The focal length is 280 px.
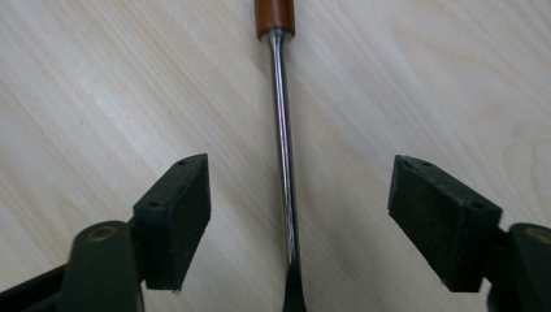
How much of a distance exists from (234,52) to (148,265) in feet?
0.340

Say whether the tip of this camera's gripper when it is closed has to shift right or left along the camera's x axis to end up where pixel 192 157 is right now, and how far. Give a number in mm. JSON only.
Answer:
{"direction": "left", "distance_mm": 36}

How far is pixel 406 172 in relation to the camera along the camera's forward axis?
0.089 metres

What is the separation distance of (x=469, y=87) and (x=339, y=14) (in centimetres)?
7.2

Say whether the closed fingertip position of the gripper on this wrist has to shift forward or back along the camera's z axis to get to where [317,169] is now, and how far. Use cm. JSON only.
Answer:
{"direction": "forward", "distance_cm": 2.3}

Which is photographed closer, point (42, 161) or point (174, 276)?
point (174, 276)

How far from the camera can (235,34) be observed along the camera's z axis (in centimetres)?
13.7

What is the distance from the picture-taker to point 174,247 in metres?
0.068

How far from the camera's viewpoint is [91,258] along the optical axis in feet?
0.185

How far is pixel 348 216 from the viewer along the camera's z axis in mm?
135

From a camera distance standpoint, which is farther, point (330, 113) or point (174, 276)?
point (330, 113)

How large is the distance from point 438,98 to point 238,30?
10.2cm

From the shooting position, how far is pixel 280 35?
4.75 inches

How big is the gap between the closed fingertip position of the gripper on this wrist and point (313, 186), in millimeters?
26

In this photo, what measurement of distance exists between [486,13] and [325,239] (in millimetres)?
135

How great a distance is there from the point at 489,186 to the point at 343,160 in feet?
0.235

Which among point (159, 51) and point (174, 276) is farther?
point (159, 51)

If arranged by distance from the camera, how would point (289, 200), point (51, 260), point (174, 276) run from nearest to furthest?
point (174, 276), point (289, 200), point (51, 260)

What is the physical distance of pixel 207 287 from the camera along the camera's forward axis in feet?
0.442

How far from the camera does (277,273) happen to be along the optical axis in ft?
0.443

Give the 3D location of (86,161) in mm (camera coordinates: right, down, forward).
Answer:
(-91, 3, 135)

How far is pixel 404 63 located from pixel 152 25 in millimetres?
124

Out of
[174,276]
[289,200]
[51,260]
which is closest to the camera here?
[174,276]

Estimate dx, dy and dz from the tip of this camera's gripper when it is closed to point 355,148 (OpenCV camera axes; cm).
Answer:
(3.0, -1.0, 2.3)

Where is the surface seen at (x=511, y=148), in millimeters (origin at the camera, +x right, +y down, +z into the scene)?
(114, -3, 136)

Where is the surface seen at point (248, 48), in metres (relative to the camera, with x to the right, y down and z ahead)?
(-0.013, -0.052, 0.136)

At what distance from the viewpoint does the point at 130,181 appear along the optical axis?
0.135 meters
